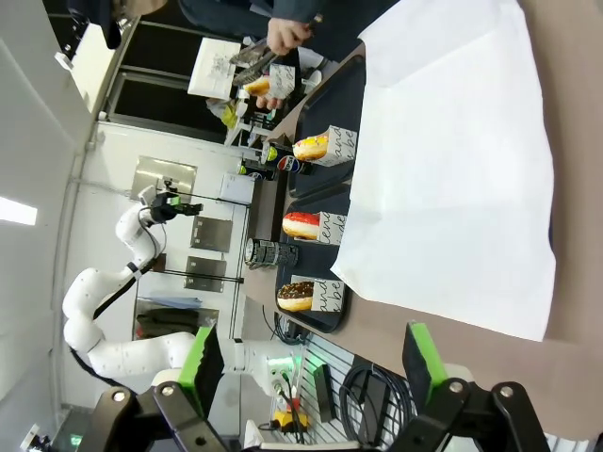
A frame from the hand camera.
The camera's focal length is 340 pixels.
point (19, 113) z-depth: 62.0 in
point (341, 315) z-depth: 21.7 in
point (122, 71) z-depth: 114.2 in
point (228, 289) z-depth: 138.5 in
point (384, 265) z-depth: 17.1 in
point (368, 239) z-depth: 18.2 in
